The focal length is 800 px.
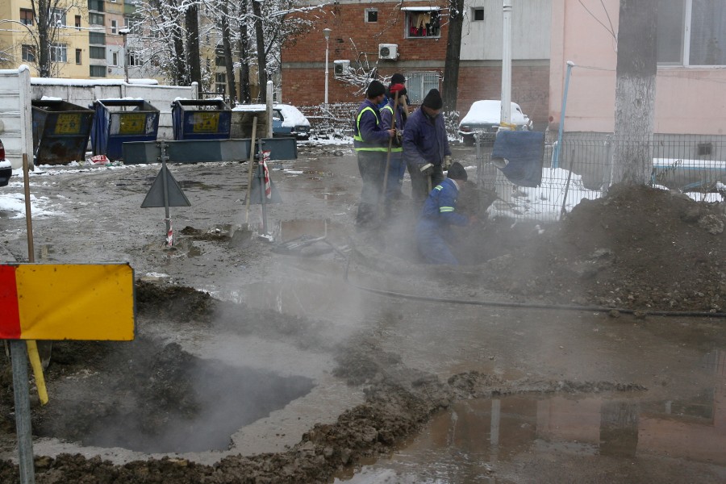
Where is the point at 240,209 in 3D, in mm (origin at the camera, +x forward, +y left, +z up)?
(12883, 1977, 529)

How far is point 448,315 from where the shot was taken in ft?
23.6

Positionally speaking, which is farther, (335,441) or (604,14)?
(604,14)

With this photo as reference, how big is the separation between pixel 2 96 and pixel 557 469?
16436 millimetres

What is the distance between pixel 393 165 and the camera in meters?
10.8

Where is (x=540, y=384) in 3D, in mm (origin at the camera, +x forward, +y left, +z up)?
(5461, -1214, -976)

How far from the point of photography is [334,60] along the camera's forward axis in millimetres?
40625

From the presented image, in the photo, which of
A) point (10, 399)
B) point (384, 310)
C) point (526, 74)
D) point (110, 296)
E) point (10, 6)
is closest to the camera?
point (110, 296)

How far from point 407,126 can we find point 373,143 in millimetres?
582

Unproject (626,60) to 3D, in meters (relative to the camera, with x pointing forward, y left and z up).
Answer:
(10.13, -3.35, 2.30)

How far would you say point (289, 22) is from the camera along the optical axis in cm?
3981

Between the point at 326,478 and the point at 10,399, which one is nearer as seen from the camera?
the point at 326,478

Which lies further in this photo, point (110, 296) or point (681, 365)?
point (681, 365)

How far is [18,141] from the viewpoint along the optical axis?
17.6 m

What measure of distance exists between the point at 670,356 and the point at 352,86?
35.3m

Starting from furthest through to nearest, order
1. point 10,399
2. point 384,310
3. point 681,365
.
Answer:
1. point 384,310
2. point 681,365
3. point 10,399

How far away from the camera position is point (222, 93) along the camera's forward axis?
120 feet

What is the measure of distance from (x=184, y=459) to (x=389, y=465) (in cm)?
107

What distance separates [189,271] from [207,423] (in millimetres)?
3970

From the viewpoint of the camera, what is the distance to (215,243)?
9984 mm

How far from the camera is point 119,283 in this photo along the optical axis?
3.12m

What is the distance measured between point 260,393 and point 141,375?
33.5 inches

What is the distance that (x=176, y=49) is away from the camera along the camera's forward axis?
124 ft
